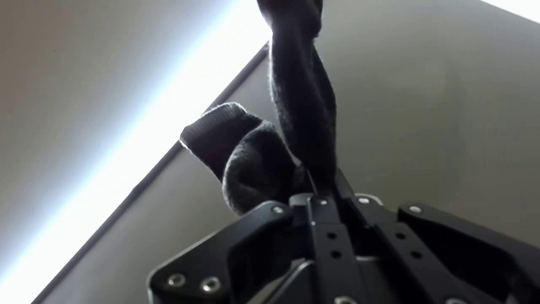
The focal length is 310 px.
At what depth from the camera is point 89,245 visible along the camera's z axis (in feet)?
1.708

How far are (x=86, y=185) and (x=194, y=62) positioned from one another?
0.240 meters

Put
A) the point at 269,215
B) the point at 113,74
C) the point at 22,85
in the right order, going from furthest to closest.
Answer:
1. the point at 113,74
2. the point at 22,85
3. the point at 269,215

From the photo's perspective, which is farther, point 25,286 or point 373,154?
point 25,286

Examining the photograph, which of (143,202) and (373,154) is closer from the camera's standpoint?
(373,154)

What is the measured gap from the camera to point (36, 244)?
480mm

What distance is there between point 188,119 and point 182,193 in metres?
0.116

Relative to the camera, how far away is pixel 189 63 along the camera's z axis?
16.01 inches

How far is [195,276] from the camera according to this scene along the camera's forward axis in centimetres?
8.6

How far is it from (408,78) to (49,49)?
16.31 inches

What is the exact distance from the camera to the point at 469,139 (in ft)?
1.209

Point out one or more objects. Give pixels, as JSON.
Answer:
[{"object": "sock", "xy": [303, 96]}]

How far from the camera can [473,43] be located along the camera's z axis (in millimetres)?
389

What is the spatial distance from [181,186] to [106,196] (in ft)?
0.384

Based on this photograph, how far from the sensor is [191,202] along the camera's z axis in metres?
0.476

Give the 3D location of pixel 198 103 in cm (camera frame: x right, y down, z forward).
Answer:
(-10.7, -7.5, 46.0)

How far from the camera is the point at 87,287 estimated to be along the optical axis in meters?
0.511

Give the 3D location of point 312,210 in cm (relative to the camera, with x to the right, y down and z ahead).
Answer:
(1.6, 2.2, 12.2)
